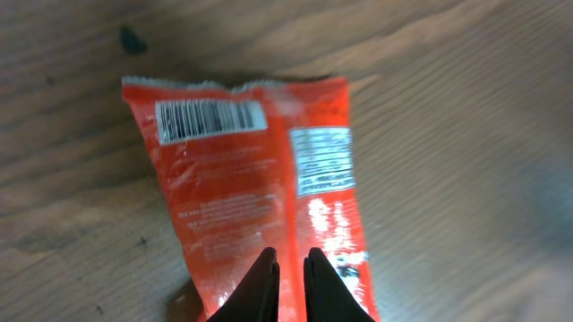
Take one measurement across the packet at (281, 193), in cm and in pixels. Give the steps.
Physical size ~ 8.8 cm
Edges: (169, 209), (354, 184)
Size in the image = sqrt((354 - 169)**2 + (209 - 184)**2) = 187 px
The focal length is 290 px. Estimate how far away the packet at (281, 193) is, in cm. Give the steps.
Depth = focal length * physical size / size in the image = 290 * 8.8 / 187 = 13.6 cm
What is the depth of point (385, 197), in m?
0.176
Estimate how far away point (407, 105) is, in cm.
17.9
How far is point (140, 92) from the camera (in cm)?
12.6
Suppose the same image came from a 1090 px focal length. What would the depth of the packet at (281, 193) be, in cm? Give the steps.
Depth = focal length * physical size / size in the image = 1090 * 8.8 / 187 = 51.3 cm
